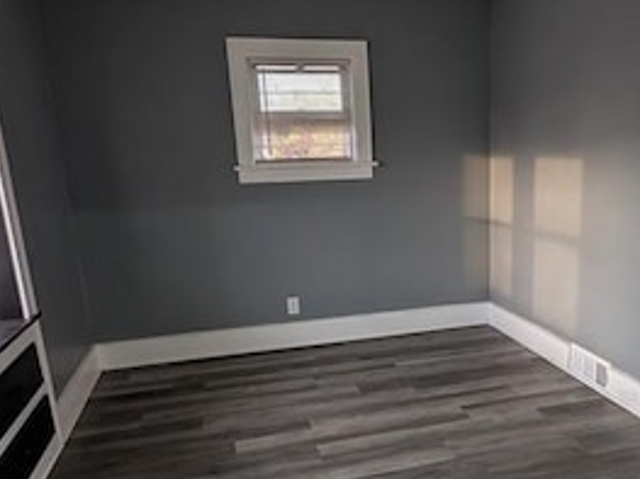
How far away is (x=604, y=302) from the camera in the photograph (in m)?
3.06

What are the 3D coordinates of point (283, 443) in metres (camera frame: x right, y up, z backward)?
(-0.15, -1.03, -2.88)

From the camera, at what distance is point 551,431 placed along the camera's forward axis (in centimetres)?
271

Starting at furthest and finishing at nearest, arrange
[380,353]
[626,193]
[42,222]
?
[380,353] > [42,222] > [626,193]

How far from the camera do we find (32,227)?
3.16 m

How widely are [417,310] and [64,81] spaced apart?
8.99 ft

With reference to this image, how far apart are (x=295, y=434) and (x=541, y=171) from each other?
222cm

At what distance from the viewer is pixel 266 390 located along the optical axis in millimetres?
3571

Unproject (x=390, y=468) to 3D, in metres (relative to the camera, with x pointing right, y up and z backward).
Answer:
(0.35, -1.05, -2.54)

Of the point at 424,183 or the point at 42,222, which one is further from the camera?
the point at 424,183

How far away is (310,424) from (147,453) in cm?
80

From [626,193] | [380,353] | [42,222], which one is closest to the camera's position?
[626,193]

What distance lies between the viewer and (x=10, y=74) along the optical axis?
10.4 feet

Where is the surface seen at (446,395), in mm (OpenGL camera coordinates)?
(770, -924, -3256)

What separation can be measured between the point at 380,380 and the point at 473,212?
62.5 inches

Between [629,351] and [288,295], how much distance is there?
2322 millimetres

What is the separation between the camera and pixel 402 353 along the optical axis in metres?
3.99

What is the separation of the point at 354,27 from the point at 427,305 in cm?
204

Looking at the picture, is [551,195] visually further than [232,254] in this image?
No

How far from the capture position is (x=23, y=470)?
8.34 ft

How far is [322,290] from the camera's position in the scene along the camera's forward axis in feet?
14.1

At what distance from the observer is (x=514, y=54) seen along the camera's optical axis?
3.89 m
